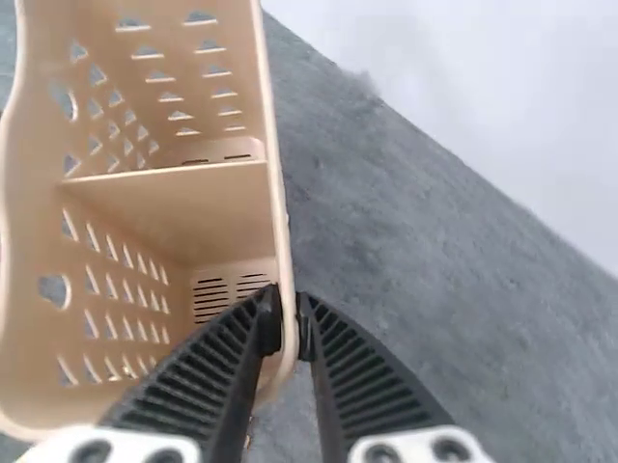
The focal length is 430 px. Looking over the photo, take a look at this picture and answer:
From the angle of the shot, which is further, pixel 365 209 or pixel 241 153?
pixel 365 209

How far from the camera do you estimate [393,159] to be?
0.340m

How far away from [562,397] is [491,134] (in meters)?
0.198

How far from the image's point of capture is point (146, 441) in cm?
7.3

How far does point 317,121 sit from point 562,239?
0.218m

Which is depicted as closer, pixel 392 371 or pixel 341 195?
pixel 392 371

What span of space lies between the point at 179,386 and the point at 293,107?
0.907 feet

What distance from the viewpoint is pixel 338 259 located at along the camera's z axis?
0.301 meters

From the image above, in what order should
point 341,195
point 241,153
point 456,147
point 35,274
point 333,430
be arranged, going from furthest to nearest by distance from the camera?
point 456,147, point 341,195, point 241,153, point 35,274, point 333,430

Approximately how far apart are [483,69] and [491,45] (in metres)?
0.019

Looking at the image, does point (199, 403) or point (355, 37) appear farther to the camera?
point (355, 37)

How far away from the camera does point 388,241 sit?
0.315 m

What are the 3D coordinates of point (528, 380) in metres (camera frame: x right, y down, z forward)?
(0.146, 0.103, 0.304)

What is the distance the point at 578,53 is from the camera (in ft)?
0.859

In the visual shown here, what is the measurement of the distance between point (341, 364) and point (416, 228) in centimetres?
23.8

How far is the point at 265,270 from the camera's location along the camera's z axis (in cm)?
26.4

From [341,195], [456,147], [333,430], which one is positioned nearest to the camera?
[333,430]

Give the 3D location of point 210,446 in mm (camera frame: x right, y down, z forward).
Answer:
(-19, 37, 76)

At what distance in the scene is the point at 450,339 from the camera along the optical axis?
11.85 inches

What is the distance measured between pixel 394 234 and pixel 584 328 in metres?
0.162

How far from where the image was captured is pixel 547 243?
0.347 m

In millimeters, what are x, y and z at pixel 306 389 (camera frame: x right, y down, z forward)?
(-7, 97, 268)

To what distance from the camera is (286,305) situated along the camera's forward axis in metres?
0.125
